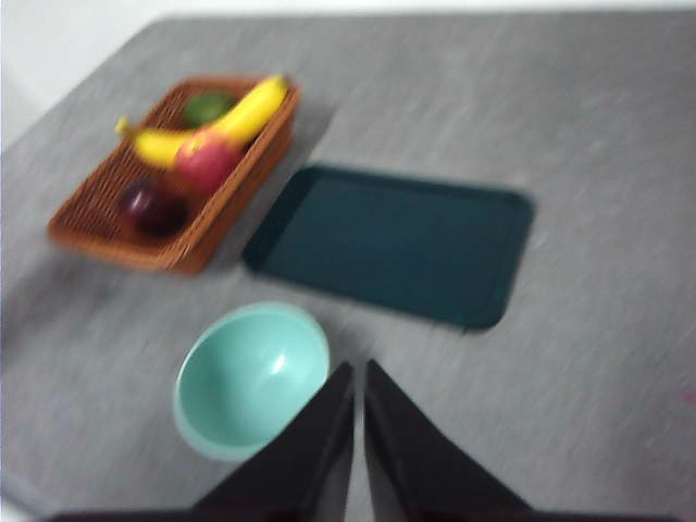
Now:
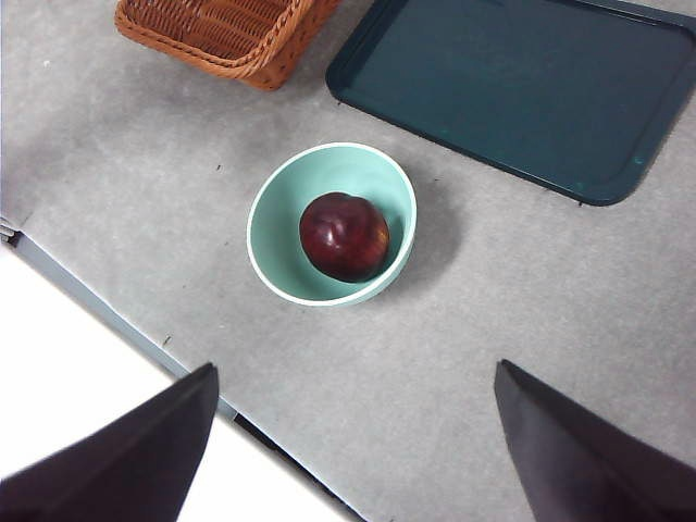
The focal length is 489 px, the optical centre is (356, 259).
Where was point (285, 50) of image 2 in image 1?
[203, 243]
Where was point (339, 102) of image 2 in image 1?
[254, 278]
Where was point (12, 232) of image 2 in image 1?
out of view
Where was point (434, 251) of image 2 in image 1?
hidden
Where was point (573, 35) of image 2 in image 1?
[433, 208]
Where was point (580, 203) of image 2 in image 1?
[464, 331]
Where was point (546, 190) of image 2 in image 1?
[436, 325]
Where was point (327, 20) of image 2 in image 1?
[241, 215]
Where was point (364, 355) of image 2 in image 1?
hidden
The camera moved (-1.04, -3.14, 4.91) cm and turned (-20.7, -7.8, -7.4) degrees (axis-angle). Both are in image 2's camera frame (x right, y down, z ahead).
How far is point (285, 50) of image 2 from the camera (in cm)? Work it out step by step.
Same point in image 1: (203, 243)
Lens distortion: small
With the camera's turn undone = (203, 243) rotated by (20.7, 7.8, 7.4) degrees = (279, 43)
Disparity in y = 43 - 50 = -7 px, too small to triangulate
Depth by eye: about 42.4 cm
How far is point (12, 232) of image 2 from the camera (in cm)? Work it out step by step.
Same point in image 1: out of view, so can't triangulate
Depth by eye: about 48.8 cm
